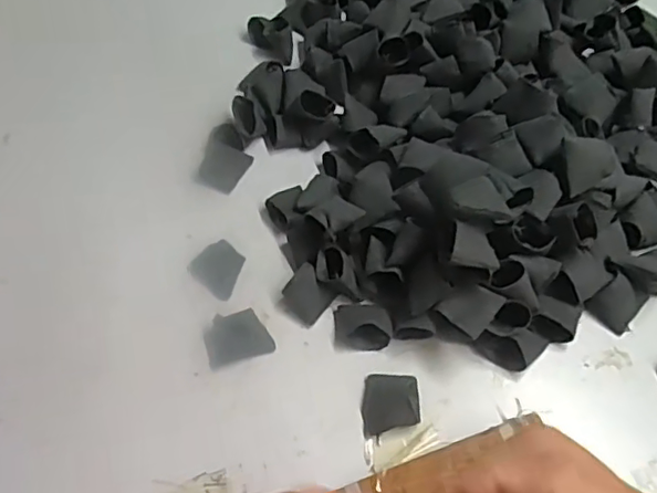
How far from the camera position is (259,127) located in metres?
0.592

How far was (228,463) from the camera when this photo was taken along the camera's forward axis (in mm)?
424

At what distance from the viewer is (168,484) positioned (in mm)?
415

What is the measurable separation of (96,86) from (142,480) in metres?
0.428

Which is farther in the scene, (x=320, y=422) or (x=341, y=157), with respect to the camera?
(x=341, y=157)

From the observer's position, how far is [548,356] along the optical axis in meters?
0.466

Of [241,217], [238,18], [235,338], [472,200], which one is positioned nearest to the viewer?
[472,200]

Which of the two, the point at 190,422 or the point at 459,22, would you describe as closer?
the point at 190,422

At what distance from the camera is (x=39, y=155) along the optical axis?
0.601 meters

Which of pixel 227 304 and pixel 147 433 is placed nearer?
pixel 147 433

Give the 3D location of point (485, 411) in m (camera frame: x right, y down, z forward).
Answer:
(0.108, 0.114, 0.438)

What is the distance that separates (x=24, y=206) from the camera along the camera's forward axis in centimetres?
56.1

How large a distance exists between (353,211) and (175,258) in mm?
157

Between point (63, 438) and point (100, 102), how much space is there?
35.7 cm

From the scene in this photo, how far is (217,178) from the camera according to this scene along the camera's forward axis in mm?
568

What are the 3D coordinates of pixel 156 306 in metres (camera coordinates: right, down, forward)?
(-0.135, 0.047, 0.498)

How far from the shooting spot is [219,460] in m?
0.425

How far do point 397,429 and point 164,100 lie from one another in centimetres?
41.0

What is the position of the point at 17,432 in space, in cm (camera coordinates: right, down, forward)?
(-21.4, 12.8, 43.5)

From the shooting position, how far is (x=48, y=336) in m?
0.482

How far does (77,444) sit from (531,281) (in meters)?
0.337

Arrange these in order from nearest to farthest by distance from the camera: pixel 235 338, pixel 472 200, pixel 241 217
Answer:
pixel 472 200, pixel 235 338, pixel 241 217

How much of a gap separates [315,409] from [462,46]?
1.207ft
